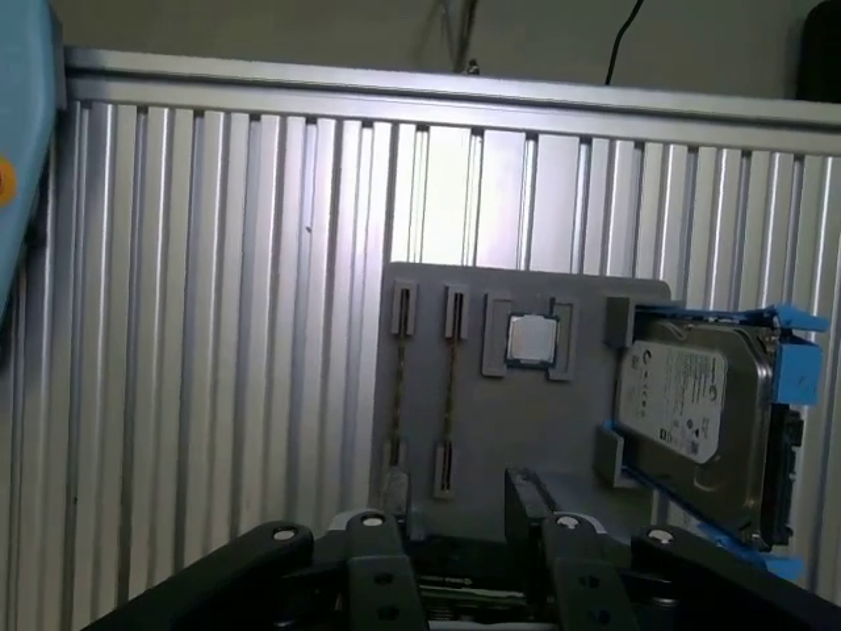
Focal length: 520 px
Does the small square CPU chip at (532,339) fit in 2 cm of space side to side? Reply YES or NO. NO
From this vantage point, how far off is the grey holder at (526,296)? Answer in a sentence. From the viewpoint of this photo, the grey holder at (526,296) is 36.5 cm away.
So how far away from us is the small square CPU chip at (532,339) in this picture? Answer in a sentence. The small square CPU chip at (532,339) appears at a camera distance of 35.8 cm.
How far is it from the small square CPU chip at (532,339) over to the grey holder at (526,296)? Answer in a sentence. Measured point to point, the small square CPU chip at (532,339) and the grey holder at (526,296) are 3.1 cm apart.
